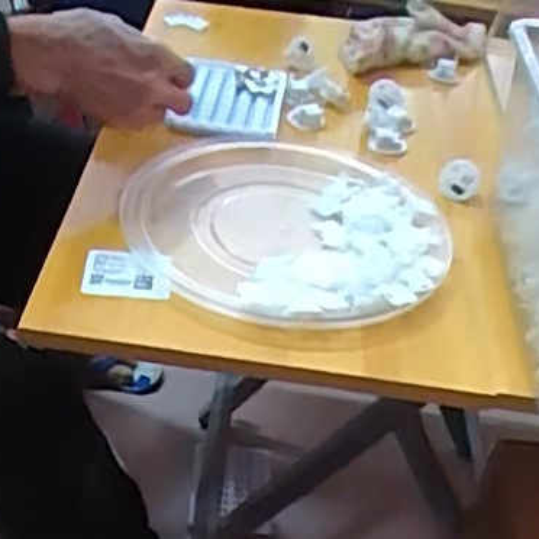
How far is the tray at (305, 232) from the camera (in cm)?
65.5
